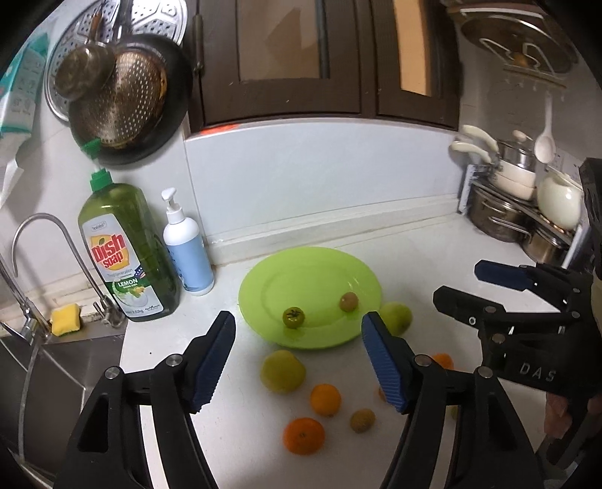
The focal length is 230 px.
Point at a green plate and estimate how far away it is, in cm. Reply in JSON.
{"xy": [310, 279], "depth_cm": 39.2}
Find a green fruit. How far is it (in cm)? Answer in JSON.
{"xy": [283, 372], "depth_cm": 21.9}
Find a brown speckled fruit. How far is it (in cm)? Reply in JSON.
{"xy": [362, 420], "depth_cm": 18.4}
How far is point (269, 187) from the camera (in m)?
0.41
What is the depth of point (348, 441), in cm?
18.1
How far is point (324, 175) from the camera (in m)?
0.43
